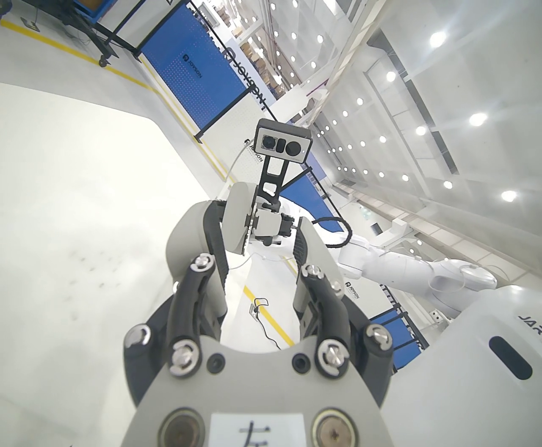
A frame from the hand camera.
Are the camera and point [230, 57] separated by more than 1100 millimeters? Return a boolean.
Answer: True
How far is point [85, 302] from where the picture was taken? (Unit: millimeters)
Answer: 240 millimeters.
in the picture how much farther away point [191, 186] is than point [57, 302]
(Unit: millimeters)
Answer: 435 millimeters.
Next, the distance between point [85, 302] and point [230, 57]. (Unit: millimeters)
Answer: 3407 millimeters.
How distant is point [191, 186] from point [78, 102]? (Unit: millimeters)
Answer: 328 millimeters.
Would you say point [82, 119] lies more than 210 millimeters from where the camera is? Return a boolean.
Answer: True
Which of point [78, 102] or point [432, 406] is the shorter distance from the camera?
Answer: Point [432, 406].
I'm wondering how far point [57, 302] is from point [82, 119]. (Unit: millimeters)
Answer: 370 millimeters.
